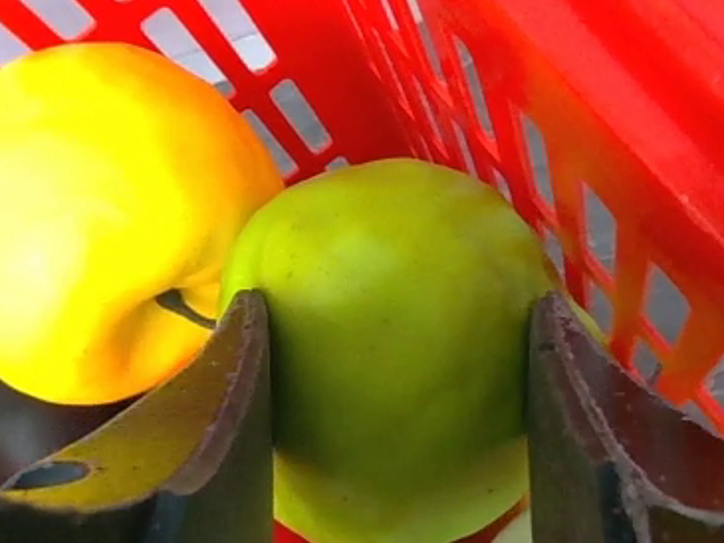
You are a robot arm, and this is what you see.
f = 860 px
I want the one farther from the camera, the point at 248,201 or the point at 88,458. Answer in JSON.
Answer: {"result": "point at 248,201"}
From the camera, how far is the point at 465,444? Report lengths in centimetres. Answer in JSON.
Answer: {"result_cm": 13.6}
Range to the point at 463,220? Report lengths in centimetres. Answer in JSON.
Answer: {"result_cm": 13.8}
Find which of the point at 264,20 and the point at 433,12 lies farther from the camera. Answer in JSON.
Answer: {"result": "point at 264,20"}
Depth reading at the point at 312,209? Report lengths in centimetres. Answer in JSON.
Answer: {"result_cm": 14.2}
